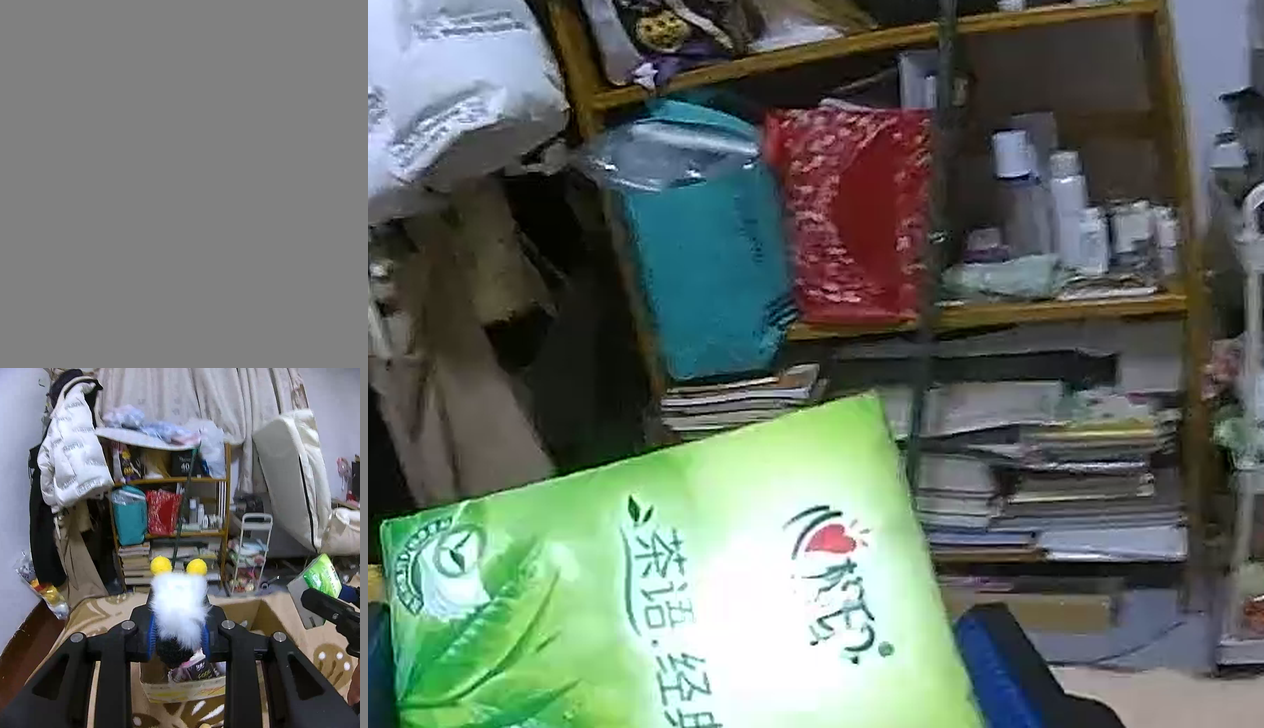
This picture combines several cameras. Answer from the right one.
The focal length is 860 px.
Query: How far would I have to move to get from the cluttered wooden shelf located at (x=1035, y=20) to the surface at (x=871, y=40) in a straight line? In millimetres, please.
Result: 178 millimetres.
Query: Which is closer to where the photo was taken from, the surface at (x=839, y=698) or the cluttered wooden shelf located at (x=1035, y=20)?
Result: The surface at (x=839, y=698).
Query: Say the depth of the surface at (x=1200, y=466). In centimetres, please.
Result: 97.4 centimetres.
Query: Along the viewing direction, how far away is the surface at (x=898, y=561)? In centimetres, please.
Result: 10.1 centimetres.
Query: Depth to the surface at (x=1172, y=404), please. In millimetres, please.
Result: 1006 millimetres.
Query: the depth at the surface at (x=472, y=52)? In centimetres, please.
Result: 72.8 centimetres.
